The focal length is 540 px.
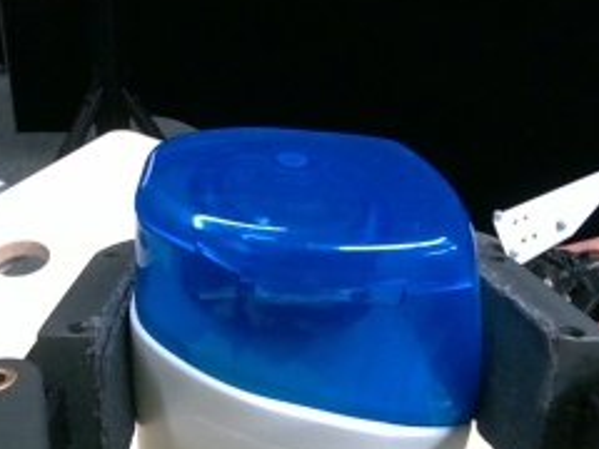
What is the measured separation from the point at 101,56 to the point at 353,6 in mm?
719

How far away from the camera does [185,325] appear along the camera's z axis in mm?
73

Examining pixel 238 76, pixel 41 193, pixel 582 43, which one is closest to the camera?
pixel 41 193

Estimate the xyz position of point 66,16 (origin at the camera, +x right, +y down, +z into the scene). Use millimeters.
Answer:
(-617, -551, 1392)

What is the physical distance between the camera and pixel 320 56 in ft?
3.853

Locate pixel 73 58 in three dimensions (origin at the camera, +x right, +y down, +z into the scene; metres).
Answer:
(-0.625, -0.459, 1.458)

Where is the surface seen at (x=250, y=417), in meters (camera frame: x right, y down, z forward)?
(-0.007, 0.026, 0.072)

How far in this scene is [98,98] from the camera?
148.3 cm

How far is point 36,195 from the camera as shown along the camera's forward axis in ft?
1.661

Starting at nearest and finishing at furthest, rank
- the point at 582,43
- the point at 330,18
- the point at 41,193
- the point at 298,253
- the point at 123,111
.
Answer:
the point at 298,253 → the point at 41,193 → the point at 582,43 → the point at 330,18 → the point at 123,111

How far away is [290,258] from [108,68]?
1532 mm

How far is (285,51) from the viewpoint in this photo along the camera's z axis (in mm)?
1221

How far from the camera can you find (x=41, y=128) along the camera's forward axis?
1543mm

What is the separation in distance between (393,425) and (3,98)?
7.430 ft

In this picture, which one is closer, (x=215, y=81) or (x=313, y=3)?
(x=313, y=3)

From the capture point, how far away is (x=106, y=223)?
1.621ft

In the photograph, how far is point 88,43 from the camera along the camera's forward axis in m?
1.447

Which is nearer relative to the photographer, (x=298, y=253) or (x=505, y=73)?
(x=298, y=253)

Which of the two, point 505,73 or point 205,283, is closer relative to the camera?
point 205,283

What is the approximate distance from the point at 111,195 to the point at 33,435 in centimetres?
50.2

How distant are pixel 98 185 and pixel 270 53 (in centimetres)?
79.8

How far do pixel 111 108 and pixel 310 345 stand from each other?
1.585 metres

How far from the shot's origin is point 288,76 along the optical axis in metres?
1.239
